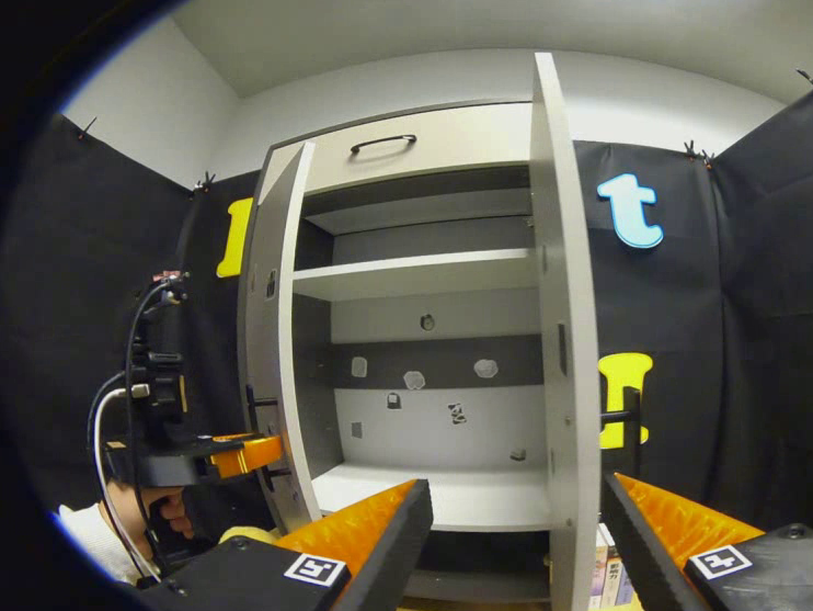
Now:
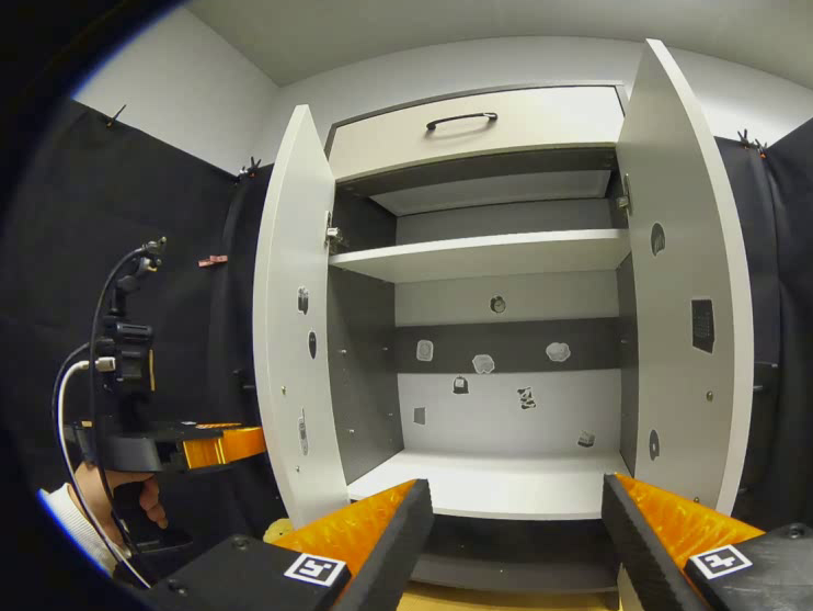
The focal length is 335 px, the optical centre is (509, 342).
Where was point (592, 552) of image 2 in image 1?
[524, 563]
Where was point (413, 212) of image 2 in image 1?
[348, 231]
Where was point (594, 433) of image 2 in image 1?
[525, 448]
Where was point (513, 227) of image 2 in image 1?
[441, 246]
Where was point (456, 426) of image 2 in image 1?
[392, 440]
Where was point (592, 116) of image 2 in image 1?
[509, 132]
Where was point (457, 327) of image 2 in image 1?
[390, 344]
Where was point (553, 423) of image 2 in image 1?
[484, 438]
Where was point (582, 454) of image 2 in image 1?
[514, 468]
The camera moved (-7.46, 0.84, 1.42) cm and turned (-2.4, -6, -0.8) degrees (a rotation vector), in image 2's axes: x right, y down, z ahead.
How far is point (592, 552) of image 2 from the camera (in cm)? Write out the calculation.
Match in image 1: (524, 563)
Lens distortion: too large to triangulate
Depth by eye ≈ 47.2 cm
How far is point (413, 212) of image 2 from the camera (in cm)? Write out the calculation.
Match in image 1: (348, 231)
Lens distortion: too large to triangulate
Depth by eye ≈ 62.5 cm
